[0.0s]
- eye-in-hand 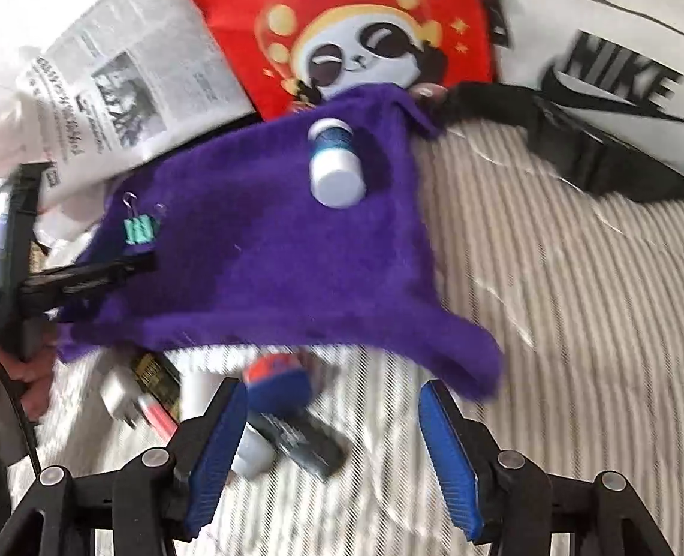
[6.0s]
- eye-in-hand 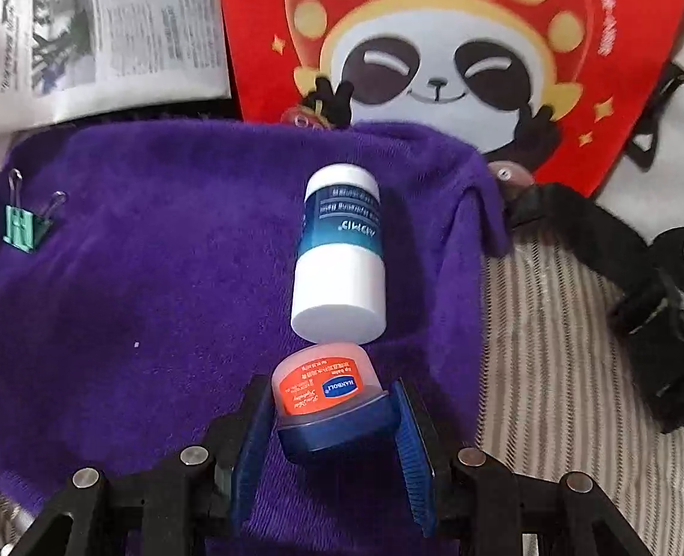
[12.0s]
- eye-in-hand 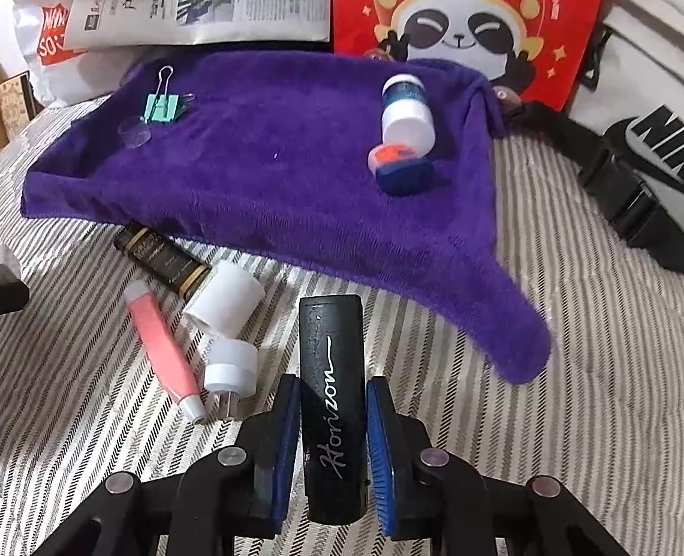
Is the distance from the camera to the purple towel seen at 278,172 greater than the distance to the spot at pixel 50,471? yes
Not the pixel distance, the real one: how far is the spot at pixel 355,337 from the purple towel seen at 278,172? 15.9 centimeters
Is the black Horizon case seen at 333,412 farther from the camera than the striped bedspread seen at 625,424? no
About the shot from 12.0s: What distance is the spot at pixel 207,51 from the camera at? 30.8 centimeters
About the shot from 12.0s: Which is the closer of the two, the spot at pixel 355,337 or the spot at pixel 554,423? the spot at pixel 355,337
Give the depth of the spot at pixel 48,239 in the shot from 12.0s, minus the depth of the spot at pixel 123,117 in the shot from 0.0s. -10.4 centimeters
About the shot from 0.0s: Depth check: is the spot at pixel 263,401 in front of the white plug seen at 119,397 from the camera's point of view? yes
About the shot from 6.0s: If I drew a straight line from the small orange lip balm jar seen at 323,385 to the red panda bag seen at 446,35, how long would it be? 15.6 centimeters
